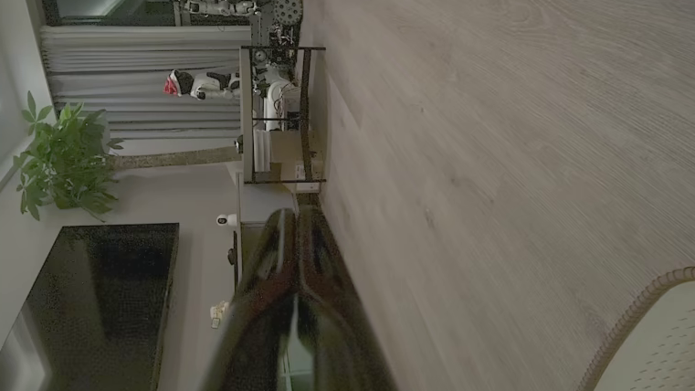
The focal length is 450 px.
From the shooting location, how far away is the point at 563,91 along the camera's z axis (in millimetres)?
726

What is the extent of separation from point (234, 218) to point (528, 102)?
7.573 feet

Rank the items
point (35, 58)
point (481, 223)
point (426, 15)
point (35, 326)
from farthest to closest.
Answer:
point (35, 58) > point (35, 326) > point (426, 15) > point (481, 223)

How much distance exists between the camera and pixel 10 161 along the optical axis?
347.0 centimetres

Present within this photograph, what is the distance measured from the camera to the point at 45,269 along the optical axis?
2667 millimetres

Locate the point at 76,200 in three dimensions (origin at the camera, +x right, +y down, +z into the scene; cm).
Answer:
(-203.8, 5.0, 325.0)

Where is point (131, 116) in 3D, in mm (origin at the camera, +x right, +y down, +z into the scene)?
(-1917, -691, 3825)

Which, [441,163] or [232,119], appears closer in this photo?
[441,163]

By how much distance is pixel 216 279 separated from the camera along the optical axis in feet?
8.593

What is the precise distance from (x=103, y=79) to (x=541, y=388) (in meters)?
3.961

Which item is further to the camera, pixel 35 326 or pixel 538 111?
pixel 35 326

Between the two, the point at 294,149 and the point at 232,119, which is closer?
the point at 294,149

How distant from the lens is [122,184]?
334.1cm

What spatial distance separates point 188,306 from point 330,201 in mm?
959

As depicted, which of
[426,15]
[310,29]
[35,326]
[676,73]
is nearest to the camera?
[676,73]

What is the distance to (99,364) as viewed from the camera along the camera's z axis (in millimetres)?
2168

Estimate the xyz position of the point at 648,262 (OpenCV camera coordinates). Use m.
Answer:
(0.368, 0.080, 0.614)

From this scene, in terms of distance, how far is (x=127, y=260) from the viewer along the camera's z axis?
271.7cm

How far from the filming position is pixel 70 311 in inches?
95.50

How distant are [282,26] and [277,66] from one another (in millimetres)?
391

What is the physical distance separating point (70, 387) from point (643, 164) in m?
2.403

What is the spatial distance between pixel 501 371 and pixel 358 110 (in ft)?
3.783

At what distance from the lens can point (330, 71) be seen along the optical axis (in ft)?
7.758
